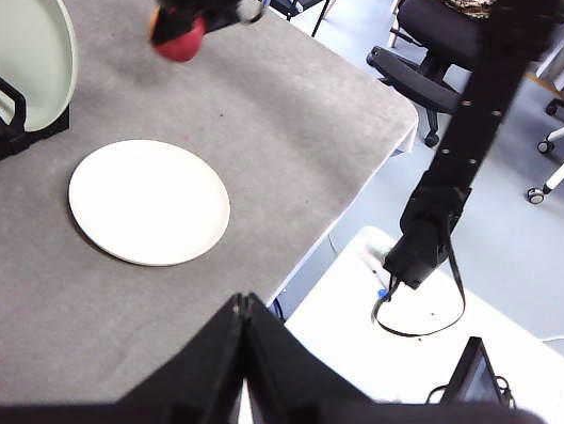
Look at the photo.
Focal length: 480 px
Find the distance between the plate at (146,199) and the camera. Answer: 626 mm.
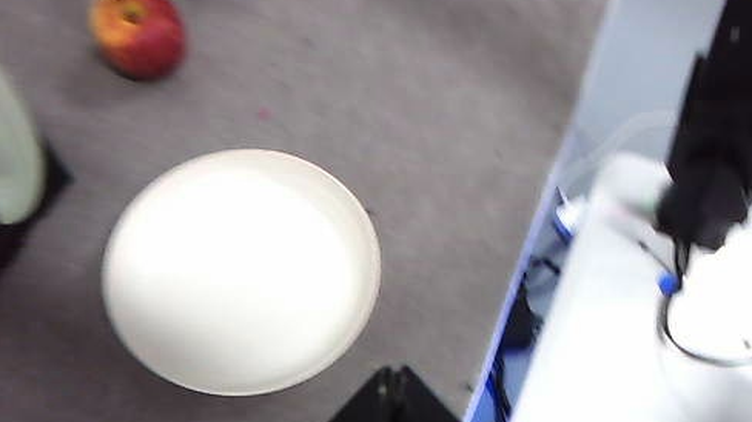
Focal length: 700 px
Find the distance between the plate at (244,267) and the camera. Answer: 541 mm.
